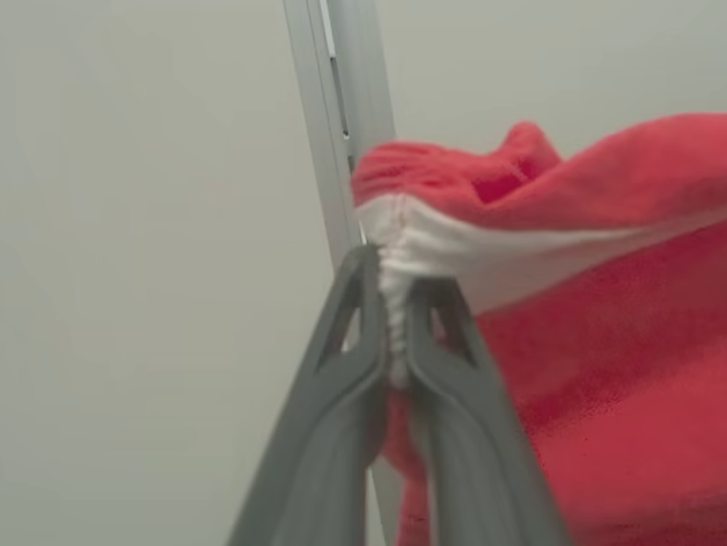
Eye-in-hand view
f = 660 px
lens-to-surface at 18,168 distance (cm) = 43.3
the surface at 358,60 depth value (cm) = 49.2
the surface at 240,134 depth estimate (cm) = 48.9
the surface at 256,197 depth estimate (cm) = 50.2
direct distance the surface at 321,99–the surface at 18,168 (cm) = 21.0
the surface at 321,99 distance to camera (cm) = 50.0
depth reading for the surface at 148,427 (cm) = 48.7
d(the surface at 205,351, the surface at 358,60) (cm) = 24.3
